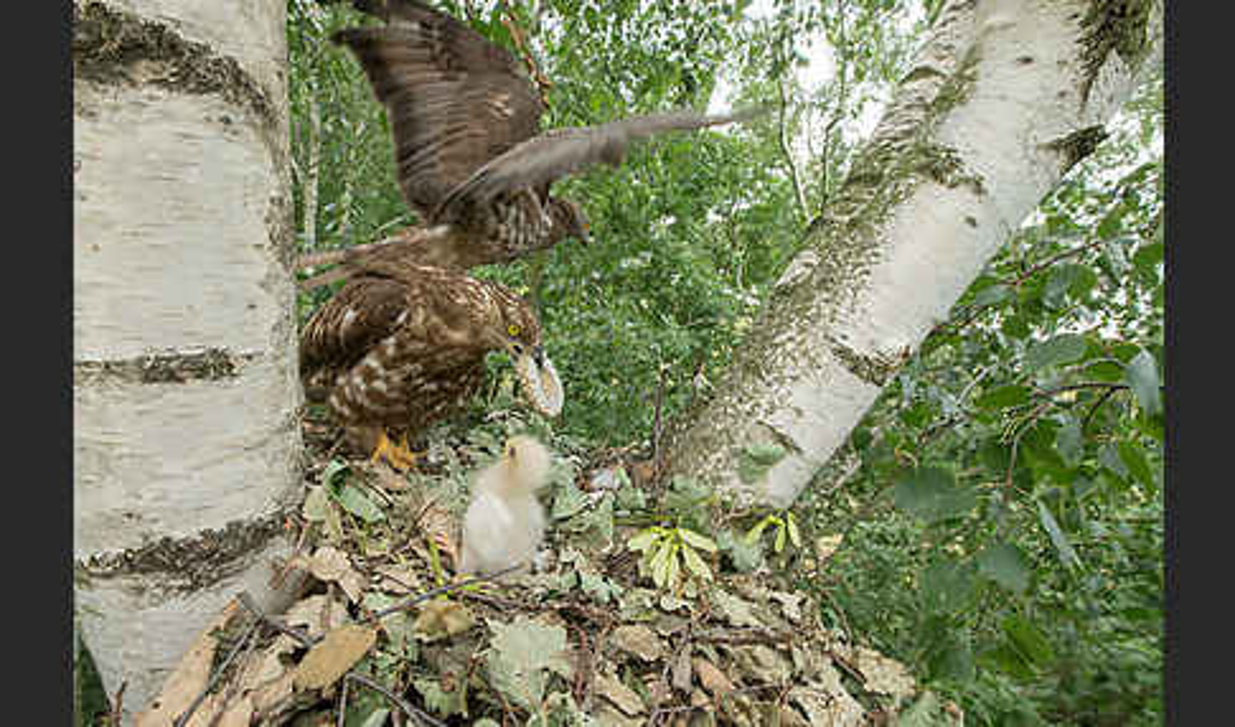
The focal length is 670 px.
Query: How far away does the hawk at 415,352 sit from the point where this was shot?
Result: ~85.3cm.
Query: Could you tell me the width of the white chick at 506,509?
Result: ~6.9cm.
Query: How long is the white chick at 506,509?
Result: ~13.5cm.
